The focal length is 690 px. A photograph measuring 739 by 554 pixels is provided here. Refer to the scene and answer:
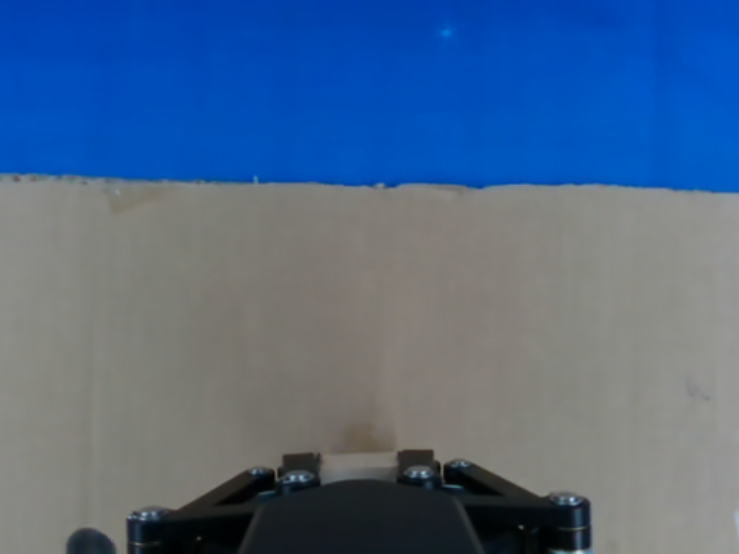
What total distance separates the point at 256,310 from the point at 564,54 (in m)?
0.170

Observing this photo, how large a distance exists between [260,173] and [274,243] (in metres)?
0.031

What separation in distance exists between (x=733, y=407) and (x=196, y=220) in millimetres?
237

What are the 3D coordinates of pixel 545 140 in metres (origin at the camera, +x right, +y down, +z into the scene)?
(0.075, -0.058, 0.297)

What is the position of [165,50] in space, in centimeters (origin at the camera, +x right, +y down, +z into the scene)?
(-8.8, -9.8, 30.3)

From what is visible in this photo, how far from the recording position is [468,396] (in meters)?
0.290

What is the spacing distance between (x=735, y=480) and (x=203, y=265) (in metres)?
0.237

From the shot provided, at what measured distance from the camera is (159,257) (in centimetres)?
29.6

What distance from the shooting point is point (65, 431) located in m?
0.293

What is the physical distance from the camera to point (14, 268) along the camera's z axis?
0.297 m

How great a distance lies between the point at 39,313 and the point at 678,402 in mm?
270

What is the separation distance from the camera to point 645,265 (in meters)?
0.292

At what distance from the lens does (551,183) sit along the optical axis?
29.5 cm

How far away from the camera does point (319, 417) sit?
0.291 meters

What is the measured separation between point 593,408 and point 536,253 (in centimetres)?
6.8

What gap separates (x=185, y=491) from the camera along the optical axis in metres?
0.290

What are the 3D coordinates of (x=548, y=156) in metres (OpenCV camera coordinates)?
(0.076, -0.051, 0.296)

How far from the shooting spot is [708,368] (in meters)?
0.288
